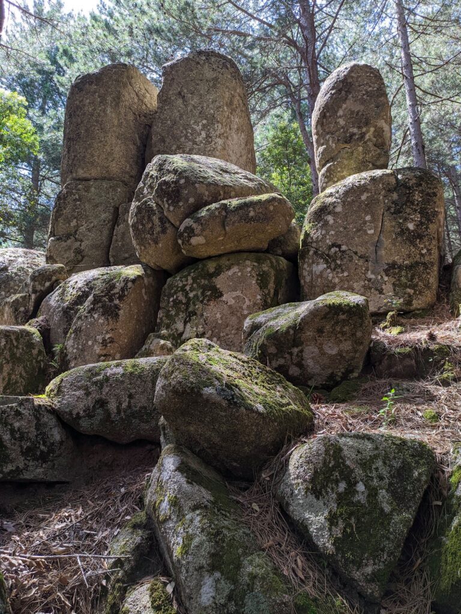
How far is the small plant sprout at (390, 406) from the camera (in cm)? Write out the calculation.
Opposite edges: (391, 388), (384, 428)
True span ≈ 25.4 cm
Span in the image = √((391 − 384)² + (428 − 388)²) = 41 px
Focal length ≈ 470 px
Distance from the camera = focal length × true span ÷ span in the image = 470 × 25.4 ÷ 41 = 291.2 cm
